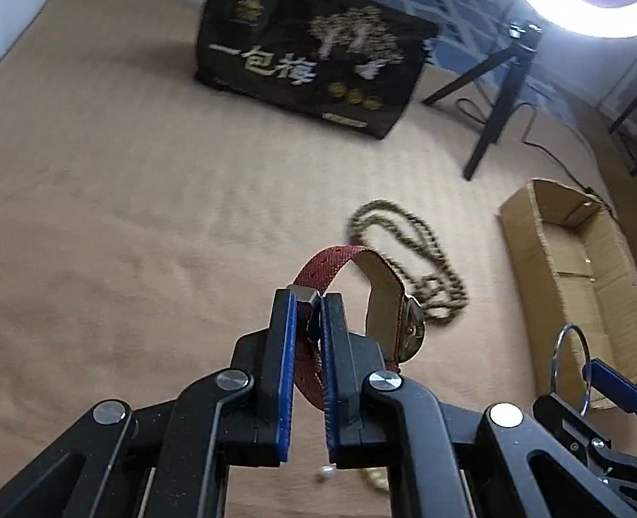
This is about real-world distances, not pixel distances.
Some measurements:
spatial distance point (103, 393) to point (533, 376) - 37.5 centimeters
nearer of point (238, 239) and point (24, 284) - Point (24, 284)
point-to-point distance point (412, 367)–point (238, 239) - 17.7 centimeters
